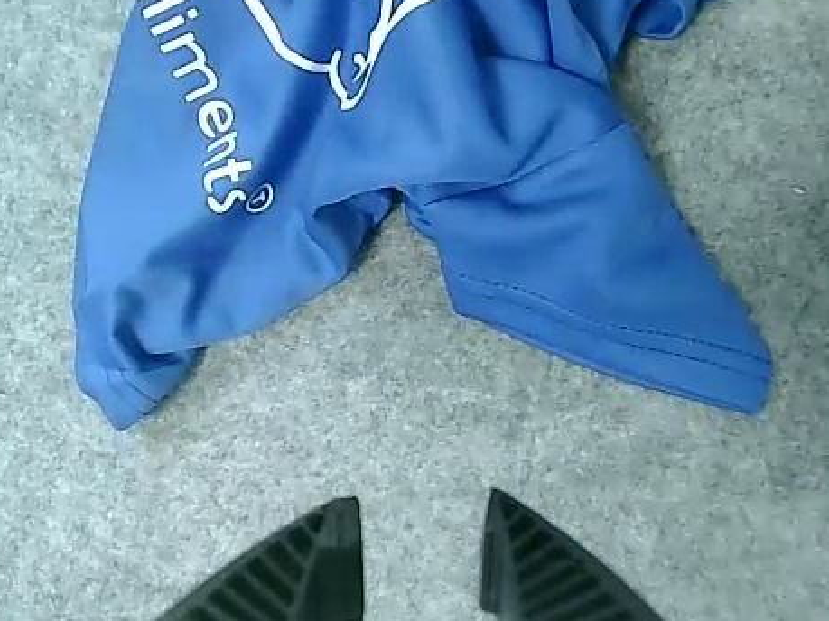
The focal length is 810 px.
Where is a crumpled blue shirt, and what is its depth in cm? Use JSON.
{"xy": [428, 125], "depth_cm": 23.4}
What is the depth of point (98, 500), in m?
0.327
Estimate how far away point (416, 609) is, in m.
0.290
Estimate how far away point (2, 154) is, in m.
0.344
